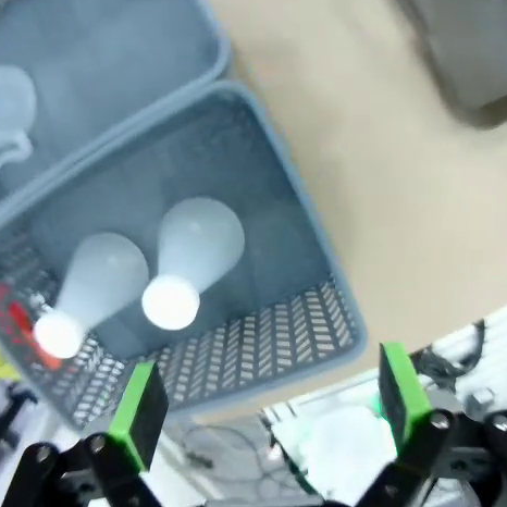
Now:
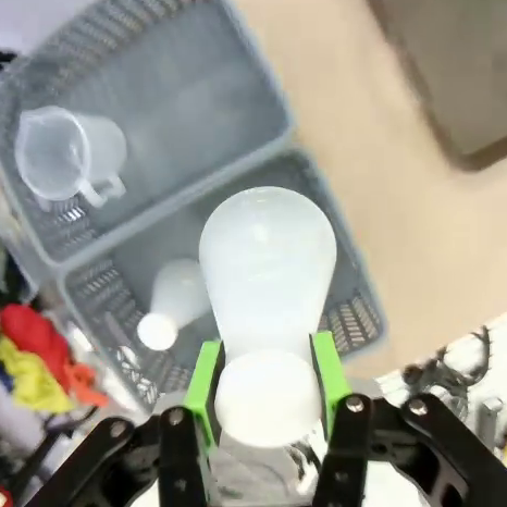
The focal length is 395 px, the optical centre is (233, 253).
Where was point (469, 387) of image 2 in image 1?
[458, 378]
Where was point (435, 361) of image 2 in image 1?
[423, 350]
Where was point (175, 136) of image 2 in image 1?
[93, 77]
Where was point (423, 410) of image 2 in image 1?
on the gripper
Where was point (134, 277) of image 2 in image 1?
[51, 255]
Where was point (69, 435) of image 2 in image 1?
[34, 401]
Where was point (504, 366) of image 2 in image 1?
[498, 354]
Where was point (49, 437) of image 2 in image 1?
[15, 403]
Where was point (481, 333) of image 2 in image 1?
[477, 320]
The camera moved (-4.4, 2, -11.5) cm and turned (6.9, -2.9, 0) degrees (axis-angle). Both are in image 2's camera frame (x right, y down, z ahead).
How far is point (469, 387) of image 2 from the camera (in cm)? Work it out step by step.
Match in image 1: (458, 378)
Lens distortion: too large to triangulate
Estimated depth ≈ 66.5 cm
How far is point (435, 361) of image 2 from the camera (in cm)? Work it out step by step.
Match in image 1: (423, 350)
Lens distortion: too large to triangulate
Estimated depth ≈ 63.5 cm
